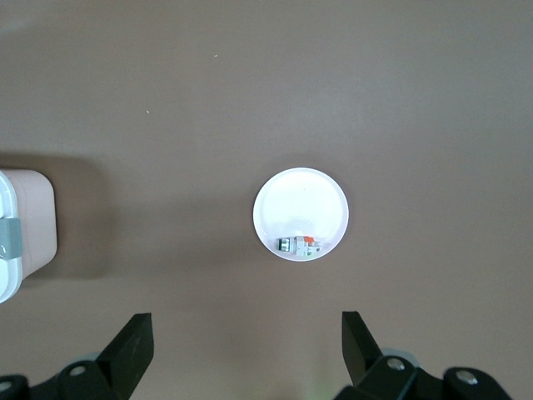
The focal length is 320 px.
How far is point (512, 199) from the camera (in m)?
0.628
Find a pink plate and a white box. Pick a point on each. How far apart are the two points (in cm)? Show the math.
Pink plate: at (299, 209), depth ≈ 64.1 cm
White box: at (22, 233), depth ≈ 52.3 cm
Offset in the image plane ≈ 46.7 cm
Depth offset = 64.1 - 52.3 = 11.8 cm
Straight-line distance = √(offset in the image plane² + depth offset²) = √(46.7² + 11.8²) = 48.2 cm
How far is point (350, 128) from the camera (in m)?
0.615
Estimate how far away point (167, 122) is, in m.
0.620
